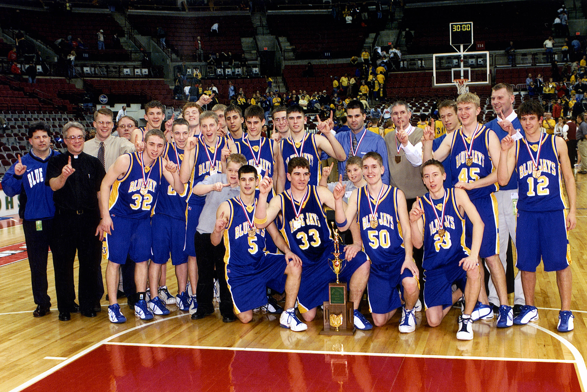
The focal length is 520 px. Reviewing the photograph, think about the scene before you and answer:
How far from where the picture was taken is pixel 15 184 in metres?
5.47

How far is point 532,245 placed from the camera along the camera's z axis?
4727 millimetres

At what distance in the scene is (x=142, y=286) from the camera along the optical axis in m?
5.41

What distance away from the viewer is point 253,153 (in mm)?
5613

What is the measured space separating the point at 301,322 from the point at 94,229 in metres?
2.43

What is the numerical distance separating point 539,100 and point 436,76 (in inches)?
169

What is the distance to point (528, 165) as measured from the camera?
4.79m

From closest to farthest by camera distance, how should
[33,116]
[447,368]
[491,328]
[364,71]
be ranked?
[447,368] < [491,328] < [33,116] < [364,71]

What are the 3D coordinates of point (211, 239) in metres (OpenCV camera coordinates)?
(-0.82, 0.43, 5.14)

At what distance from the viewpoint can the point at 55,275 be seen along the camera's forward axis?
5539 millimetres

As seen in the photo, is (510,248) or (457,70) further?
(457,70)

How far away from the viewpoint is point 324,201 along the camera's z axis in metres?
5.09

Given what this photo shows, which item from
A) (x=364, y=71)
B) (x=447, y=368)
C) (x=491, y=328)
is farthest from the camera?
(x=364, y=71)

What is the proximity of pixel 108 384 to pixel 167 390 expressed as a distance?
1.59ft

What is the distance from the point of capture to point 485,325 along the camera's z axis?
4.87 meters

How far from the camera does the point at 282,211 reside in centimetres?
514

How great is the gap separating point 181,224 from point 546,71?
21.1 m

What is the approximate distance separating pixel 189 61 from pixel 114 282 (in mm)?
21758

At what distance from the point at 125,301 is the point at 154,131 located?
224 centimetres

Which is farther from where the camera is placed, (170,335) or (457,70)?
(457,70)

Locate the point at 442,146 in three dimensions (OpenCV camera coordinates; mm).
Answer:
(1524, -505, 5277)

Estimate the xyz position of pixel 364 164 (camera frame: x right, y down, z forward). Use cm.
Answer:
(67, -31, 493)

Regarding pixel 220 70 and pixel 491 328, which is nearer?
pixel 491 328
